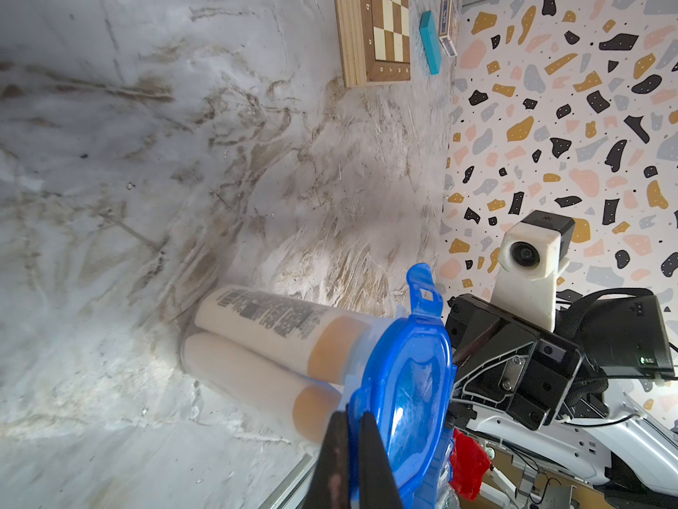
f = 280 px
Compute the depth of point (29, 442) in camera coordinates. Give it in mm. 140 millimeters
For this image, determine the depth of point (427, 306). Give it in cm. 12.9 centimeters
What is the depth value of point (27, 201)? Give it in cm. 13.2 centimeters
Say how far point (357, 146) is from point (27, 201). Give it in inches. 11.1 inches
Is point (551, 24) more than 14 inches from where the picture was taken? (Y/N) Y
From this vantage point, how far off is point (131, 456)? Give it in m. 0.177 meters
